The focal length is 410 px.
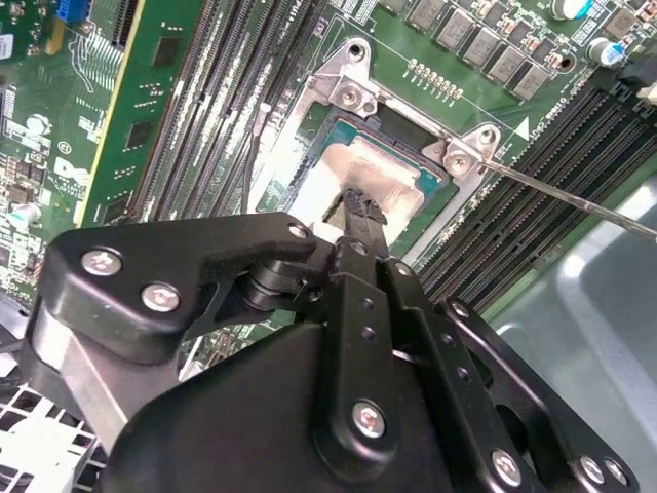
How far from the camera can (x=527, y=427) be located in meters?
0.095

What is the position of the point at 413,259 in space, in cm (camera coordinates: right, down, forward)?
(3.8, 0.6, 17.8)

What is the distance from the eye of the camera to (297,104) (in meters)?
0.145

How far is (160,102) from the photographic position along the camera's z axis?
0.138m

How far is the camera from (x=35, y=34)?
0.394ft

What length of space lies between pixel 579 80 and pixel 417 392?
121 millimetres

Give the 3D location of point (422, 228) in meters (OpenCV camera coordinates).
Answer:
(0.040, -0.007, 0.169)

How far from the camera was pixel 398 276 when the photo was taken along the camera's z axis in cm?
12.2

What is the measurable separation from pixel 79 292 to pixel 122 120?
0.081 metres

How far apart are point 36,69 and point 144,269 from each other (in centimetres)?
12.3

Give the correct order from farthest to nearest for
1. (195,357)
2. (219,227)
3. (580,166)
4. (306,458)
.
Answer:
(195,357) → (580,166) → (219,227) → (306,458)

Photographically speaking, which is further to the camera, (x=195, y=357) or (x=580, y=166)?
(x=195, y=357)

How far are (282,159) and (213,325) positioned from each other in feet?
0.256

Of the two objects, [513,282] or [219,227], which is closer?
[219,227]

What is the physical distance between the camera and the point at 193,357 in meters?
0.221

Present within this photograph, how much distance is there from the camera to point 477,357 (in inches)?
4.20

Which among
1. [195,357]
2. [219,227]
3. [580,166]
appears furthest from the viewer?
[195,357]

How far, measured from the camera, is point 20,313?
23.0cm

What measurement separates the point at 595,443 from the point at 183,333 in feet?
0.295

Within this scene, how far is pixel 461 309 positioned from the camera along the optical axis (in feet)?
0.389

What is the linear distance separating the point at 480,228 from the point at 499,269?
0.082 ft

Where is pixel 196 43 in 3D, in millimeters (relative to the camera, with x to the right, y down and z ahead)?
(-43, -67, 135)

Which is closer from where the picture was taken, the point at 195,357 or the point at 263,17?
the point at 263,17
